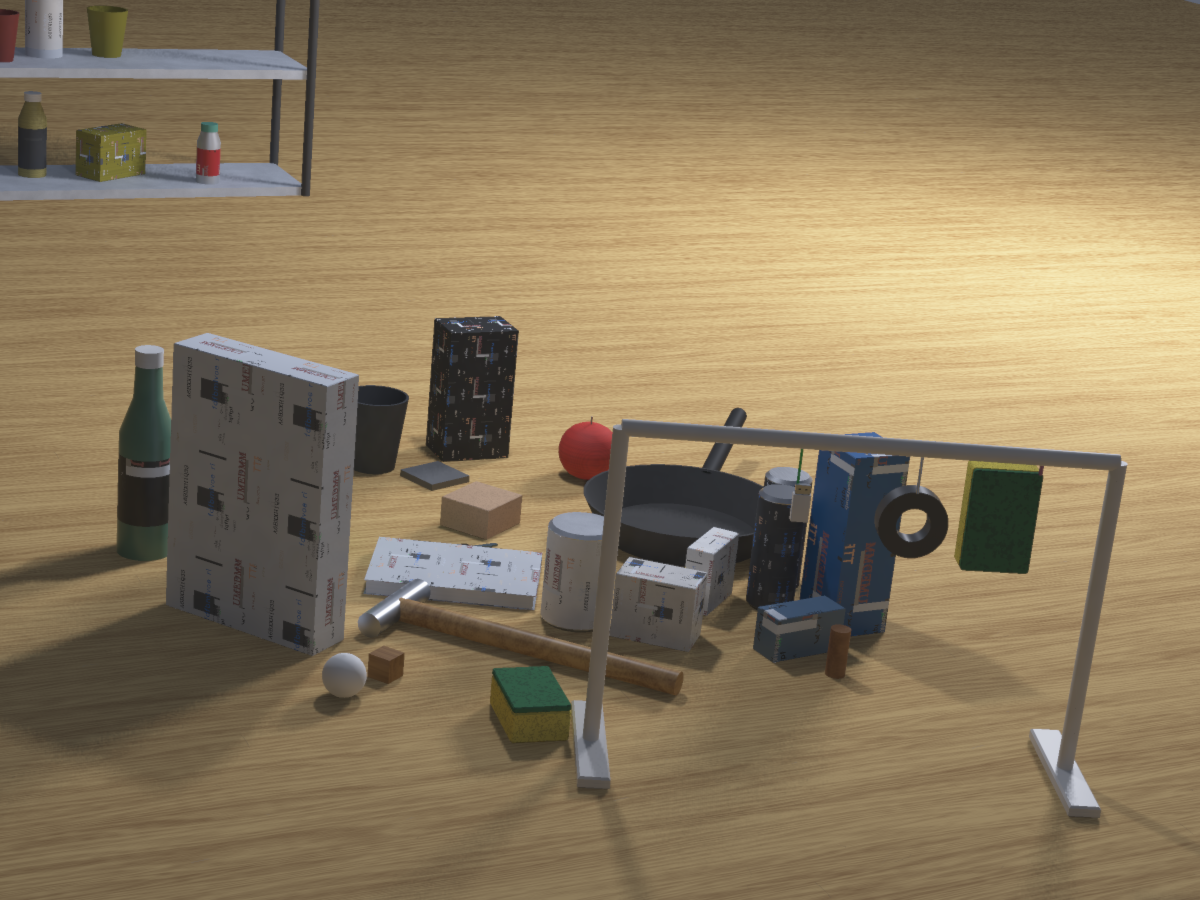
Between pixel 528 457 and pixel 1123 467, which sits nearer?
pixel 1123 467

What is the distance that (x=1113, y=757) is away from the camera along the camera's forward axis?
220.4 centimetres

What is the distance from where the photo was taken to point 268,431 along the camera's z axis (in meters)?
2.211

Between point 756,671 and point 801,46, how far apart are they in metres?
4.193

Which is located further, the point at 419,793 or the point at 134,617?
the point at 134,617

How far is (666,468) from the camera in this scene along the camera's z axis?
2754 mm

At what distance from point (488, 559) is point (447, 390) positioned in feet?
1.194

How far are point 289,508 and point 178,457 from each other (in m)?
0.142

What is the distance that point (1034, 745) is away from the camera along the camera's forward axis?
220.4 centimetres

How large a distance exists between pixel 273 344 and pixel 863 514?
1.149 meters

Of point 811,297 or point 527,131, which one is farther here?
point 527,131

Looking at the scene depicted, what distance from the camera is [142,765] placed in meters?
2.009

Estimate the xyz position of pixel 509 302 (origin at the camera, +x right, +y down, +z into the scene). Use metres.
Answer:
(-0.142, -0.232, 3.542)

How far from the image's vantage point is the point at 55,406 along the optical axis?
2.888 metres

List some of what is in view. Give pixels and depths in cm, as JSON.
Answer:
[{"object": "box", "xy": [658, 604], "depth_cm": 234.0}, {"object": "cylinder", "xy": [838, 651], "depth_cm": 230.9}]

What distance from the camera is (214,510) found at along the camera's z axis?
2.272 metres

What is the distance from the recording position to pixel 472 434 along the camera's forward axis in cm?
282.7

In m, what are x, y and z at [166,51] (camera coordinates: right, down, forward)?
(-0.781, -0.718, 4.058)
